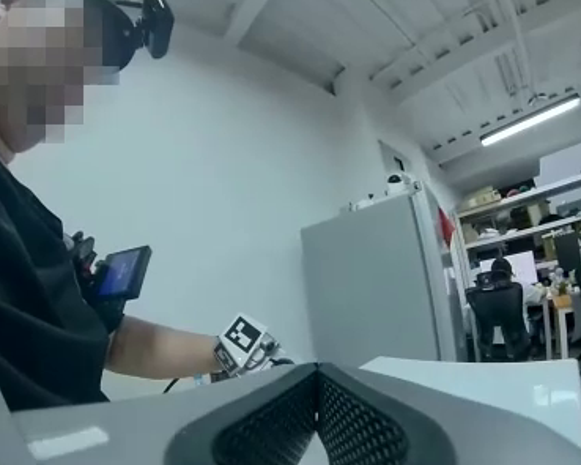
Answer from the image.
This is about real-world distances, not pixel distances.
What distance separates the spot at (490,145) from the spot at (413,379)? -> Approx. 12.2 ft.
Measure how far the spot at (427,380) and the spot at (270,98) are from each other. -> Approx. 5.1 ft.
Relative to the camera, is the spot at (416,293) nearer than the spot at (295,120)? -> Yes.
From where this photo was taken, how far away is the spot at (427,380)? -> Approx. 1.1 ft.
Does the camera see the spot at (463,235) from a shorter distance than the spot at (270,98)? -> No.
